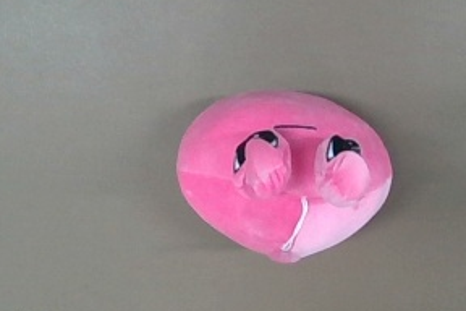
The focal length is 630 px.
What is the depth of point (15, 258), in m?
0.649
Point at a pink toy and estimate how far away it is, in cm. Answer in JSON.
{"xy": [288, 172], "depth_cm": 46.8}
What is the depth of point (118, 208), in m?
0.645
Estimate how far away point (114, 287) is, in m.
0.654
